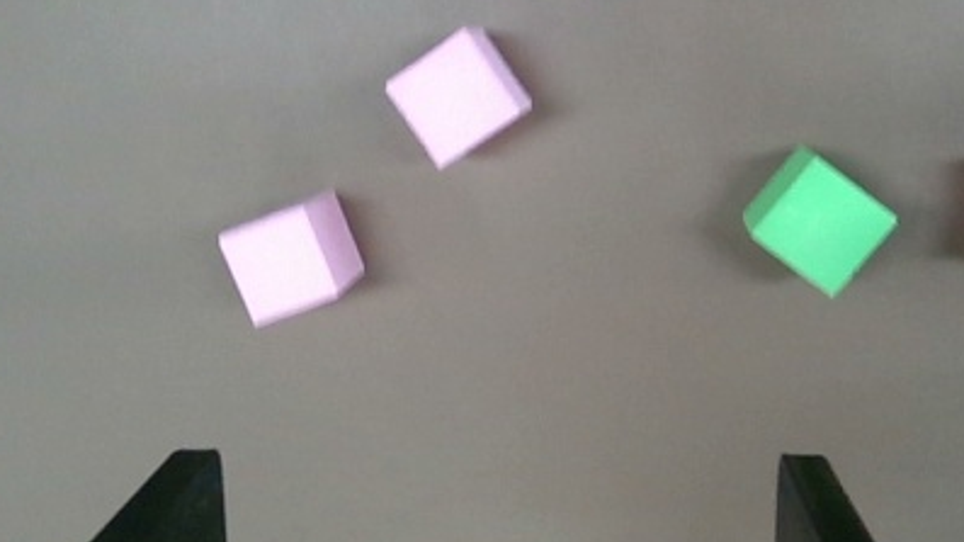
### Please report the distance between the lens and the green block at (x=819, y=222). Reply in plain English.
The depth is 55.6 centimetres.

### is the gripper right of the green block at (x=819, y=222)
No

